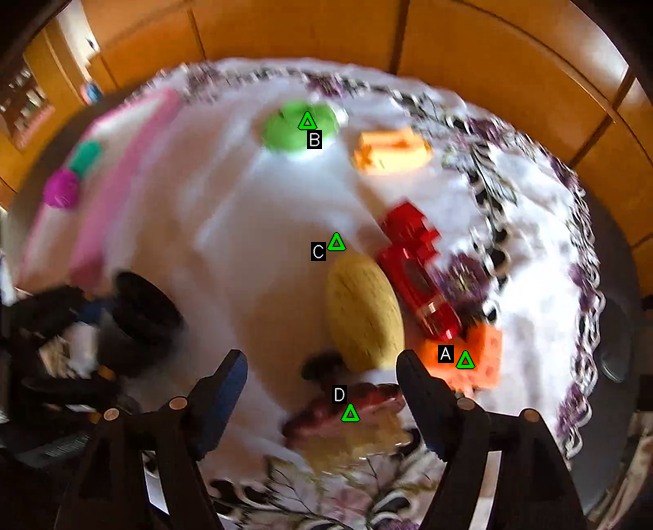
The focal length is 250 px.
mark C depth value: 177mm
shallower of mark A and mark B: Mark A
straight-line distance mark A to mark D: 78mm
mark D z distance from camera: 109mm
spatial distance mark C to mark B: 105mm
